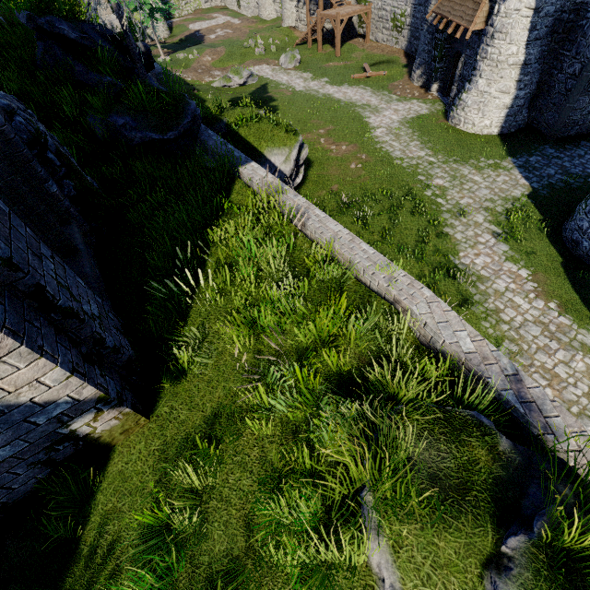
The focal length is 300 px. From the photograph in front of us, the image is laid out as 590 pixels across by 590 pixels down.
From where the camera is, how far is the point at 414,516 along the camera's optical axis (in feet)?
8.75

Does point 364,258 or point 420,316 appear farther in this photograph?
point 364,258

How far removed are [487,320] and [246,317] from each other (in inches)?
352

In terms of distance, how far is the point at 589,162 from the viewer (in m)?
14.9

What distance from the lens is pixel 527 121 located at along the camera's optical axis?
18.0 m

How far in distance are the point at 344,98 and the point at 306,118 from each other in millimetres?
4379

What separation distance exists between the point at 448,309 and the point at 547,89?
20240 millimetres

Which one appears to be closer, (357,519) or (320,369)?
(357,519)

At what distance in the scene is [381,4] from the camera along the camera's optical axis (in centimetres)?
2888

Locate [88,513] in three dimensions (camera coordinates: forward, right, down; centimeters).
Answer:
(334, -234, 248)

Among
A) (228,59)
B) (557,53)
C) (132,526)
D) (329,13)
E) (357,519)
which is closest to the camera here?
(357,519)

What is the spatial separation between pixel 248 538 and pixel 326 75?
3342 centimetres

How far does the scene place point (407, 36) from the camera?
27109 mm

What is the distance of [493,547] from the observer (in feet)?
7.93

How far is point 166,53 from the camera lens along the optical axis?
120 feet

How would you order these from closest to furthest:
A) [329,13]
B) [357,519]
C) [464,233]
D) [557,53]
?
1. [357,519]
2. [464,233]
3. [557,53]
4. [329,13]

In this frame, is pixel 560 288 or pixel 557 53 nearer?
pixel 560 288

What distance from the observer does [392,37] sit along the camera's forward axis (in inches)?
1139

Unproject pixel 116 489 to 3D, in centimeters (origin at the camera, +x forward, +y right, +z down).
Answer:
(347, -210, 229)

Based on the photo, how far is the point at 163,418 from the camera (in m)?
3.95

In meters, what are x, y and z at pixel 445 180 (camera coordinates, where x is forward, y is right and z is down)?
(15.16, 7.74, -5.90)

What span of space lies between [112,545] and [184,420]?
53.5 inches

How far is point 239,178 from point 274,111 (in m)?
18.3
